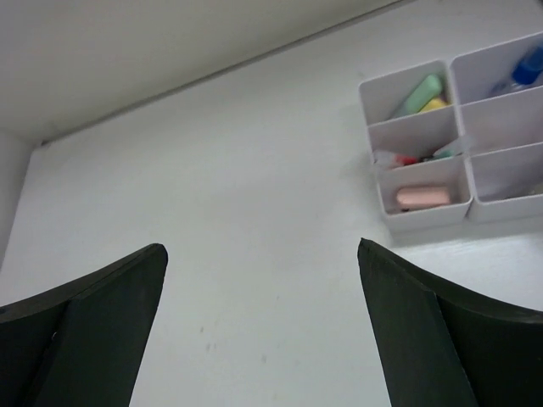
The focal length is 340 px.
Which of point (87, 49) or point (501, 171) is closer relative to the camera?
point (501, 171)

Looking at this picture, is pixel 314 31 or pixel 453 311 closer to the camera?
pixel 453 311

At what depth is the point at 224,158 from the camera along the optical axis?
1.971 feet

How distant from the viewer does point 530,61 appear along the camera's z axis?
0.34 meters

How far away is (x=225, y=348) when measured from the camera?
0.47 metres

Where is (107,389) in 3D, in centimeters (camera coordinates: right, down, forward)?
(-4.8, 5.4, 9.7)

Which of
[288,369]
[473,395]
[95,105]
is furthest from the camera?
[95,105]

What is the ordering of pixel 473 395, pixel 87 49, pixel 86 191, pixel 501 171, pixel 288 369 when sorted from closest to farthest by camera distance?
1. pixel 473 395
2. pixel 501 171
3. pixel 288 369
4. pixel 87 49
5. pixel 86 191

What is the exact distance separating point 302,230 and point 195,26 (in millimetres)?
425

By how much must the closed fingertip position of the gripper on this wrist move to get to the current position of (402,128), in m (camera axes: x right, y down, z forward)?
(0.154, -0.108, 0.235)

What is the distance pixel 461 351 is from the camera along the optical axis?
2.66 inches

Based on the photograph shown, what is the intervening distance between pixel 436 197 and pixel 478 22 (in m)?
0.31

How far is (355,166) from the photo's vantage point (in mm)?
497

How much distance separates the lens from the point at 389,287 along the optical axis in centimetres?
10.9

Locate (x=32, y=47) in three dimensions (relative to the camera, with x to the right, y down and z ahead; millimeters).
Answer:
(-451, -298, 621)

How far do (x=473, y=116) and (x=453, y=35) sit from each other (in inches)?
9.34

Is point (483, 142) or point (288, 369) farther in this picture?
point (288, 369)

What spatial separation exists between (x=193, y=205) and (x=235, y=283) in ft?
0.55

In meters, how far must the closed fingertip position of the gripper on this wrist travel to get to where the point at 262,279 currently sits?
0.35

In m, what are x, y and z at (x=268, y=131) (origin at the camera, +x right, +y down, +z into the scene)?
(-0.008, -0.129, 0.584)

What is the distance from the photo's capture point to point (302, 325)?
1.461 feet

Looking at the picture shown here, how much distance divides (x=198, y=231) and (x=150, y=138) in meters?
0.26

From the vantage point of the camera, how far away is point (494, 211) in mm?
369

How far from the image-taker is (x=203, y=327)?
498 mm

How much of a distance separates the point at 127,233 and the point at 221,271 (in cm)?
22.5

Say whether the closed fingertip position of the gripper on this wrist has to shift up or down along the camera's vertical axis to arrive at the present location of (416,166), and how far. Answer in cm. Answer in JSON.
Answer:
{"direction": "up", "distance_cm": 6.3}

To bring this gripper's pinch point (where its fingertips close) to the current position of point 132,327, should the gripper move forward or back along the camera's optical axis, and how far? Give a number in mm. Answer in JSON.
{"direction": "back", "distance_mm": 35}
